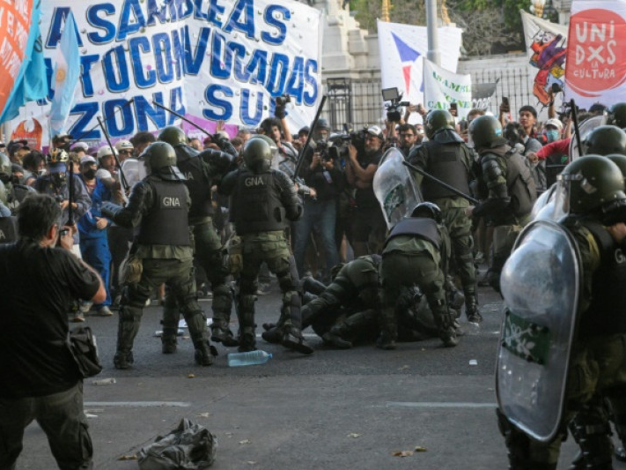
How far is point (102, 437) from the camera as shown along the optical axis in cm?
767

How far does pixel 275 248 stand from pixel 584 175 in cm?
548

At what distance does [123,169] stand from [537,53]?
8286 millimetres

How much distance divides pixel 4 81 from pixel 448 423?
277 inches

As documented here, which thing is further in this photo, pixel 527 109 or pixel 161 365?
pixel 527 109

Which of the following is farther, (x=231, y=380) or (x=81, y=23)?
(x=81, y=23)

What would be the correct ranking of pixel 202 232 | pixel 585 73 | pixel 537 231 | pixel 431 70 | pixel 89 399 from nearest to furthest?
pixel 537 231 < pixel 89 399 < pixel 202 232 < pixel 585 73 < pixel 431 70

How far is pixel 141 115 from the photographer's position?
15.8 m

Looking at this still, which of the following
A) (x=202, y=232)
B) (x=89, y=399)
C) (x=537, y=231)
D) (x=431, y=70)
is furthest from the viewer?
(x=431, y=70)

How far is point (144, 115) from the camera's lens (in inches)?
624

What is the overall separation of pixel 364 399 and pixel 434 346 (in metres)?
2.22

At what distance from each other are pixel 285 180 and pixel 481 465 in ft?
14.7

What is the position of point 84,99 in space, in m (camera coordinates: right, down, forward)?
(-2.99, -1.78, 15.83)

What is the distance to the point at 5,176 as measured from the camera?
928 cm

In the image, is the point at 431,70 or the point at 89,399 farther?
the point at 431,70

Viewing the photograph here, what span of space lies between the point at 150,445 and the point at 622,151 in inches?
122

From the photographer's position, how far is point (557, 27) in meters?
18.8

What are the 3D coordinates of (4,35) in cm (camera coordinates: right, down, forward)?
(-319, -206, 1251)

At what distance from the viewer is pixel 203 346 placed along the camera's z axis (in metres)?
10.1

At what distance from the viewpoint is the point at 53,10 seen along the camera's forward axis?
51.9 feet

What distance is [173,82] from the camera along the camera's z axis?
52.8ft

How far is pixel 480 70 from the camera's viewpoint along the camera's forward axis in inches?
1104

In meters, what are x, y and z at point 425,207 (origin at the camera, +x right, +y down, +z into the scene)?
(1.00, -0.24, 10.66)
